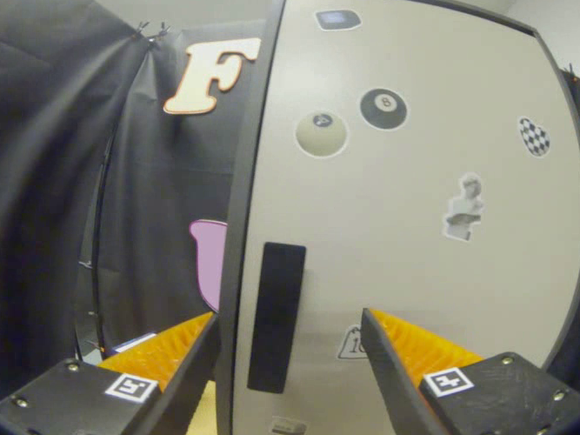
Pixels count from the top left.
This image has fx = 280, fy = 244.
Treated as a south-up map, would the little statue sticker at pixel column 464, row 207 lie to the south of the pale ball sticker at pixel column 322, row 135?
no
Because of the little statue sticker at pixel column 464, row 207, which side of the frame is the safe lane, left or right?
left
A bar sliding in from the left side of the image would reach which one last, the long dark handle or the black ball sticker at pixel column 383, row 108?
the black ball sticker
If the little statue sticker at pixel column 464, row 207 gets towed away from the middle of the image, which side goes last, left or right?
left
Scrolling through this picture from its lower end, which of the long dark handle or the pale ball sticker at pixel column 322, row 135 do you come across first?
the long dark handle
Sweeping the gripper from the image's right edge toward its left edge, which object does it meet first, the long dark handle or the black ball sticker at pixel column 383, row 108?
the black ball sticker
